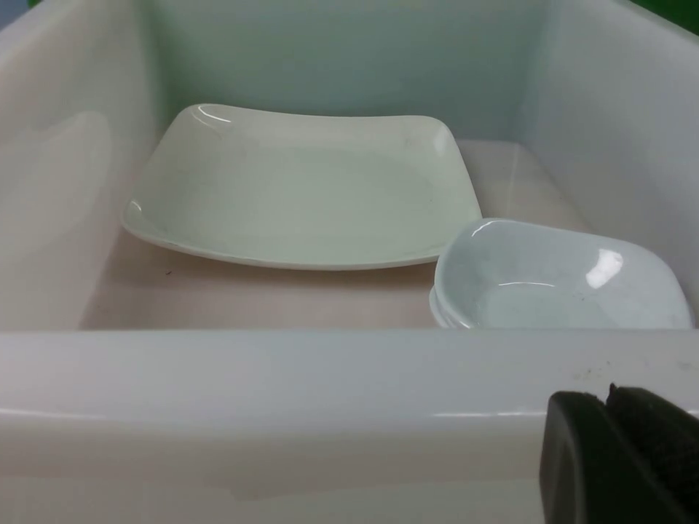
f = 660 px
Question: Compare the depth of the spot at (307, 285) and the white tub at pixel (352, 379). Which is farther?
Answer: The spot at (307, 285).

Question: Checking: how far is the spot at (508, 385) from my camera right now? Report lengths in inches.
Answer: Roughly 5.2 in.

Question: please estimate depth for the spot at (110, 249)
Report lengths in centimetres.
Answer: Roughly 42.2 cm.

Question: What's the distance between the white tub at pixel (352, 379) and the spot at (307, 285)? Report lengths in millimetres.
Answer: Roughly 275 mm.

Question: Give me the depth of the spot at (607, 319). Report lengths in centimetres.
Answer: Roughly 35.4 cm.

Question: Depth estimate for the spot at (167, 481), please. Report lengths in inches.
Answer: Roughly 5.3 in.

